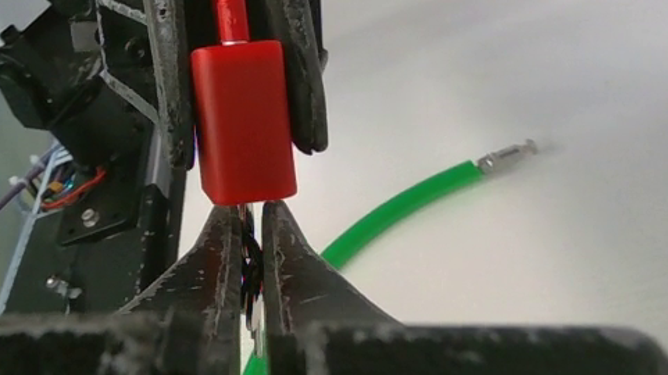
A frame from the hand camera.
**Question:** Not the length, the width: how wide is the red lock block?
**Answer:** That'd be about 1.7 cm.

**Question:** How long is the red lock block from one end to the other?
**Answer:** 2.9 cm end to end.

